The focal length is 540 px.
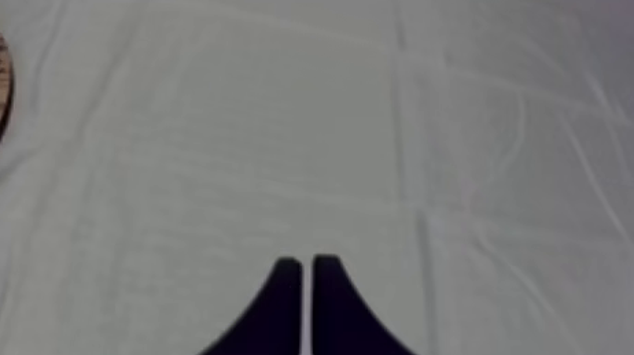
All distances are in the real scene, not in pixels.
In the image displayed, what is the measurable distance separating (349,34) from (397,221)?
0.205 metres

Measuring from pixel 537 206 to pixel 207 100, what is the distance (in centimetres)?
25.9

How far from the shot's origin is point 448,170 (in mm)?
385

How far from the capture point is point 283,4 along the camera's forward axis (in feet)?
1.579

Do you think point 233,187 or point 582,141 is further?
point 582,141

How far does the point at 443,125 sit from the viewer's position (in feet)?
1.370

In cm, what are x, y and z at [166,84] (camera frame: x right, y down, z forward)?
(-11.2, -6.9, 38.3)

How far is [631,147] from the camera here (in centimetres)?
46.7

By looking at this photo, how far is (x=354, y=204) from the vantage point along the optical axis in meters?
0.345

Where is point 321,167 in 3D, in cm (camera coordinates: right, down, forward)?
(0.3, -0.6, 36.2)

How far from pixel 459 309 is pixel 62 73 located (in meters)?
0.328

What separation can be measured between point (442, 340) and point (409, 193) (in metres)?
0.109

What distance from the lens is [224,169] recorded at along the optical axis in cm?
34.2

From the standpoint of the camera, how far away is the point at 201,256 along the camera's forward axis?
0.295m

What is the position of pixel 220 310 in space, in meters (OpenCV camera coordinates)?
(-0.051, 0.071, 0.274)

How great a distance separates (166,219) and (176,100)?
0.347 feet

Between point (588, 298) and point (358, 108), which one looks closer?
point (588, 298)

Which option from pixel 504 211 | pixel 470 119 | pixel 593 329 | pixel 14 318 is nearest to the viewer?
pixel 14 318

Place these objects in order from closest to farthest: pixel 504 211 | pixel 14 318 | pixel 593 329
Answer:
pixel 14 318, pixel 593 329, pixel 504 211

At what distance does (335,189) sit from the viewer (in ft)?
1.150

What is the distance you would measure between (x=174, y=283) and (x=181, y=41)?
0.722 ft

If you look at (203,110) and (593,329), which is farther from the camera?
(203,110)

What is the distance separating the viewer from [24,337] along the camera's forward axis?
238mm
